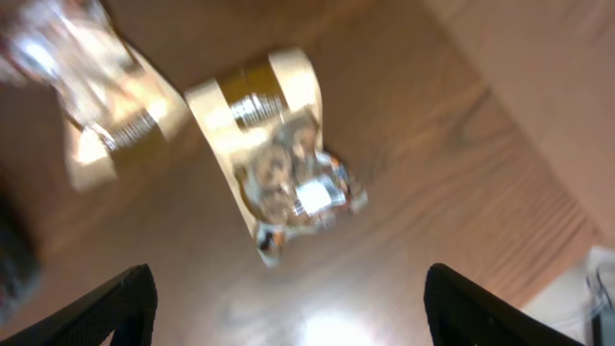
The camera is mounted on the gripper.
Q: What is the depth value of the surface at <459, 327>?
A: Roughly 76 millimetres.
Q: What is the depth value of the surface at <310, 209>?
A: Roughly 366 millimetres.
Q: What is the depth value of the surface at <160, 307>?
A: Roughly 396 millimetres.
Q: What is the depth value of the surface at <293, 210>?
A: Roughly 372 millimetres.
Q: What is the depth value of the surface at <350, 171>?
A: Roughly 411 millimetres.
Q: What is the depth value of the surface at <501, 333>?
A: Roughly 62 millimetres.
Q: Looking at this photo, what's the depth of the surface at <110, 265>?
A: Roughly 393 millimetres.
